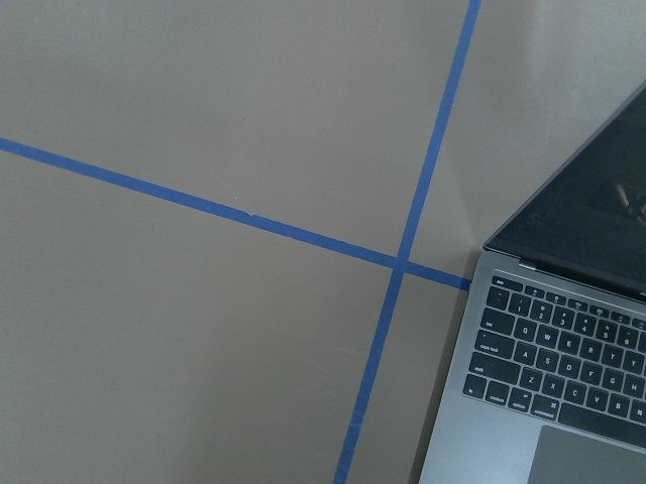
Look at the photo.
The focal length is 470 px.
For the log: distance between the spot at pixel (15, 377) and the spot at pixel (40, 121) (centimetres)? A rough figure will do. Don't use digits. twenty-one centimetres
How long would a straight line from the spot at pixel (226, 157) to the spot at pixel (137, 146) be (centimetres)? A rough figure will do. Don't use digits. eight centimetres
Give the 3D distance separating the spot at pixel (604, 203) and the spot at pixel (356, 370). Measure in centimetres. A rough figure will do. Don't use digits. twenty-two centimetres
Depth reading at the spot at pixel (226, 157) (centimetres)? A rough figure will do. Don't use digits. forty centimetres
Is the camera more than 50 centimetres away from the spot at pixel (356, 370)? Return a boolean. false
